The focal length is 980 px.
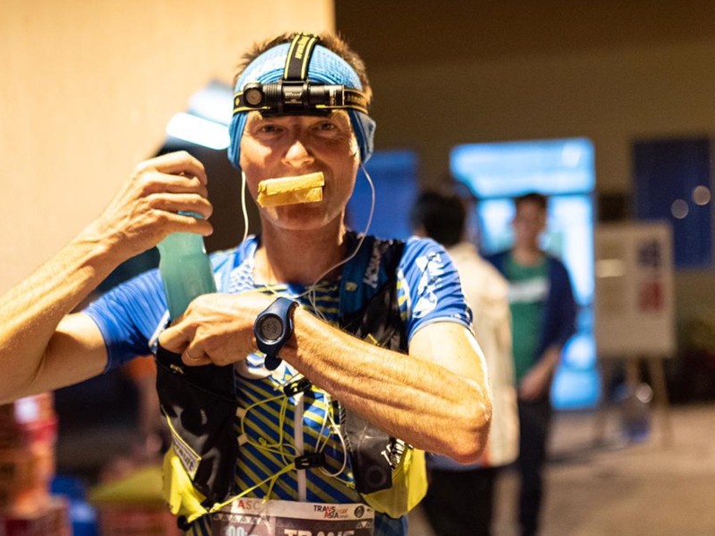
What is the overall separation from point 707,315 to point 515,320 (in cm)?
577

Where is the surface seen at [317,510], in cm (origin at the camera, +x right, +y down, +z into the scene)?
(-7, 42, 168)

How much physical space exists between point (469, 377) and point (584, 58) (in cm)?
1037

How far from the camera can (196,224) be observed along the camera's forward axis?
1.59 meters

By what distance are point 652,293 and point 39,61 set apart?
23.7 feet

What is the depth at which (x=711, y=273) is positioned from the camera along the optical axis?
35.1 ft

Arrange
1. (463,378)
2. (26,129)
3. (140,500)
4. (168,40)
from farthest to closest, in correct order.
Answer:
1. (140,500)
2. (168,40)
3. (26,129)
4. (463,378)

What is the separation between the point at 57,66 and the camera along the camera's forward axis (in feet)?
8.48

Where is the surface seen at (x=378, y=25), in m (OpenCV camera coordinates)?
(0.10, -1.17, 4.73)

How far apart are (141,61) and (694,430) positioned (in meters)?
6.62

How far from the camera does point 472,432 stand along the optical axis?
152 cm

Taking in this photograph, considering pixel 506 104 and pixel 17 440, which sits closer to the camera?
pixel 17 440

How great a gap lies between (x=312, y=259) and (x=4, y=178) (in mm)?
974

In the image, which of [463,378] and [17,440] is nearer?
[463,378]

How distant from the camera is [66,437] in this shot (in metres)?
10.3

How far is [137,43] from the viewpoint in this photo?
3041 millimetres

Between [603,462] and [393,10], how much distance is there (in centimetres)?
474

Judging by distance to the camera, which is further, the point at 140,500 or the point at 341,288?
the point at 140,500

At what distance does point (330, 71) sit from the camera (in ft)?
5.71

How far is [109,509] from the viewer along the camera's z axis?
18.3ft

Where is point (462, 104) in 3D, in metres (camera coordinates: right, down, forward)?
(1.22, -1.92, 11.57)

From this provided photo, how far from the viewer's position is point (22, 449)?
4466mm

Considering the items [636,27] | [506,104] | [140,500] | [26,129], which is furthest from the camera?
[506,104]
